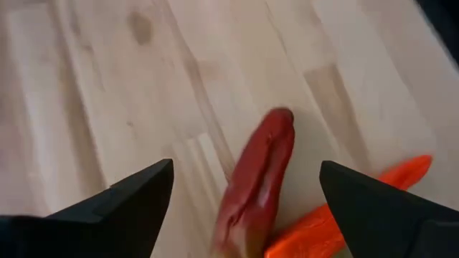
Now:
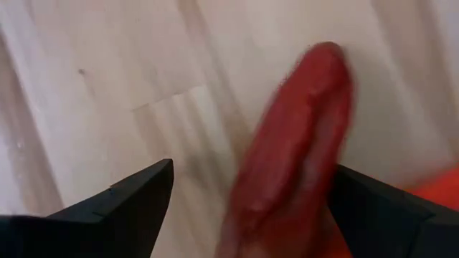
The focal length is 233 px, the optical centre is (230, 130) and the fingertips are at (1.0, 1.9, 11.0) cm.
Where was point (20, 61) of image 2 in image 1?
[92, 119]
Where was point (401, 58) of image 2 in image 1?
[328, 115]
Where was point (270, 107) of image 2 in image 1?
[246, 147]
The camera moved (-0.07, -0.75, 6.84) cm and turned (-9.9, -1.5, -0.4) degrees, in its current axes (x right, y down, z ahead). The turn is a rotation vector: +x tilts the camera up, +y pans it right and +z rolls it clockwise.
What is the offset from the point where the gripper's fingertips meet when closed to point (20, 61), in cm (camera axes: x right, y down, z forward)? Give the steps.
Same point in image 1: (92, 119)
Lens distortion: small
With the camera's turn undone = (92, 119) rotated by (9.9, 1.5, 0.4) degrees = (97, 77)
Shift in x = 97 - 20 = 77 px
Pixels from centre = 97 - 230 = -133 px
Depth = (focal length × move right - pixels from centre × move ahead) / shift = (233 × (-0.07) - (-133) × 6.84) / 77 = (-16.31 - (-909.72)) / 77 = 893.41 / 77 = 11.6 cm
Right of the camera ≈ -10.6 cm
Down from the camera ≈ -3.5 cm
From the fingertips = (right, down, depth) - fingertips = (-10.6, -3.5, 11.6) - (1.0, 1.9, 11.0) = (-11.6, -5.4, 0.6) cm
Between the fingers? no
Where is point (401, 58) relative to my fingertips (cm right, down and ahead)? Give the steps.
Same point in image 1: (328, 115)
Lens distortion: small
With the camera's turn undone = (328, 115) rotated by (9.9, 1.5, 0.4) degrees = (338, 74)
Shift in x = 338 - 401 = -63 px
Pixels from centre = 338 - 230 = 108 px
Depth = (focal length × move right - pixels from centre × move ahead) / shift = (233 × (-0.07) - 108 × 6.84) / (-63) = (-16.31 - 738.72) / (-63) = -755.03 / (-63) = 12.0 cm
Right of the camera = (x - centre x) × depth / focal length = (401 - 230) × 12.0 / 233 = 8.8 cm
Down from the camera = (y - centre y) × depth / focal length = (58 - 130) × 12.0 / 233 = -3.7 cm
From the fingertips = (right, down, depth) - fingertips = (8.8, -3.7, 12.0) - (1.0, 1.9, 11.0) = (7.8, -5.6, 1.0) cm
Between the fingers? no
